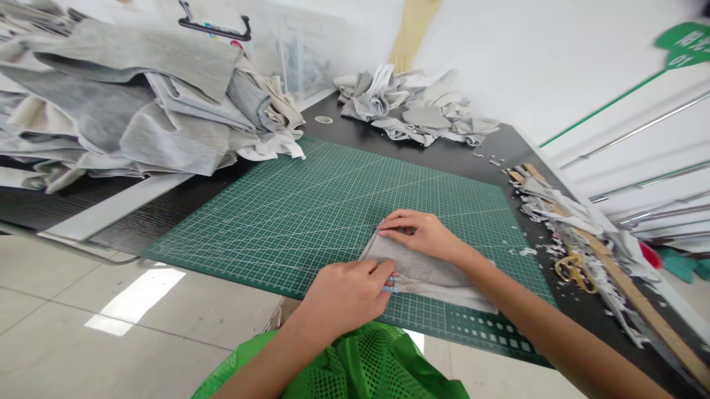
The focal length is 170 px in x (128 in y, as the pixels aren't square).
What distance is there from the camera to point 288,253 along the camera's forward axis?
254mm

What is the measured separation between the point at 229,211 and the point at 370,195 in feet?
0.855

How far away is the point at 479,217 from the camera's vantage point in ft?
1.253

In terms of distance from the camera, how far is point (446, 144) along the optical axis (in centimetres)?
67.2

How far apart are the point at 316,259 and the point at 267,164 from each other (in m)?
0.285

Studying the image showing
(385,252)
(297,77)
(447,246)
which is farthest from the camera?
(297,77)

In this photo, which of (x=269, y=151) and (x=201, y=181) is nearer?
(x=201, y=181)

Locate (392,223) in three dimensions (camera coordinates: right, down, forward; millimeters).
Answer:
(66, 54, 275)

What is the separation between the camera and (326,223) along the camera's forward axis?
30.1 centimetres

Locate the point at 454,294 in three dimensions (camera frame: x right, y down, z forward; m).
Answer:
(0.145, 0.181, 0.239)

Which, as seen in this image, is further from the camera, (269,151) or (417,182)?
(417,182)

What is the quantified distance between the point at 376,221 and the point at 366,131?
504 mm

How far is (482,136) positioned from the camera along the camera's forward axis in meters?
0.669

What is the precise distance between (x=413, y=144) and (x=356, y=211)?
44.8 centimetres

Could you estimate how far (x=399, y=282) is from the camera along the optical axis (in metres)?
0.223

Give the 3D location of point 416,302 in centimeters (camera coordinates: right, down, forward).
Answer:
(9.0, 19.4, 23.8)

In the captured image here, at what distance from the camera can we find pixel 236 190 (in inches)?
12.41

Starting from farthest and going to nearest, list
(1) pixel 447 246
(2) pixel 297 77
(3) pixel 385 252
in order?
(2) pixel 297 77 → (3) pixel 385 252 → (1) pixel 447 246

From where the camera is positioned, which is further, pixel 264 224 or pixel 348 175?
pixel 348 175

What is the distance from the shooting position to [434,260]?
278 millimetres

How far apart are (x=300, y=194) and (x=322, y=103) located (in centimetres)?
78.3

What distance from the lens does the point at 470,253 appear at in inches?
9.11

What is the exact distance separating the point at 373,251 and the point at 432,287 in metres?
0.101
